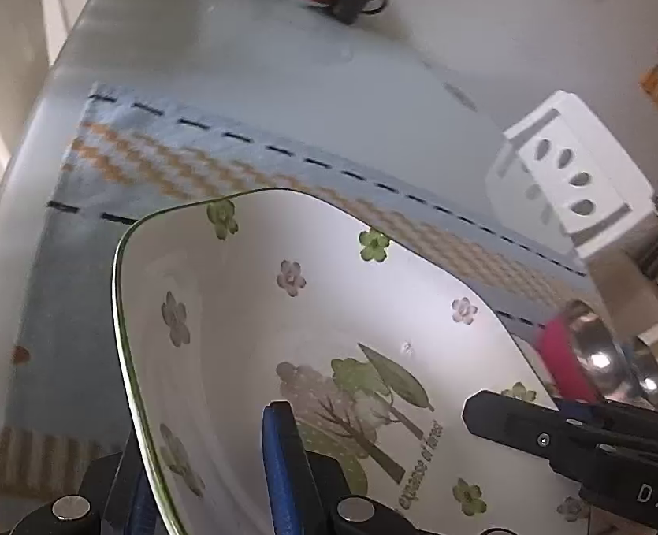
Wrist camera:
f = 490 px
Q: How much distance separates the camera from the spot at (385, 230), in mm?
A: Approx. 425 mm.
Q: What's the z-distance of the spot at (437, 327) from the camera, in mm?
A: Approx. 206 mm.
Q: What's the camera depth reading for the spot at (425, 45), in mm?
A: Approx. 988 mm.
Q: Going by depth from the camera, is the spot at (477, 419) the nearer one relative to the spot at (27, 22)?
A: Yep.
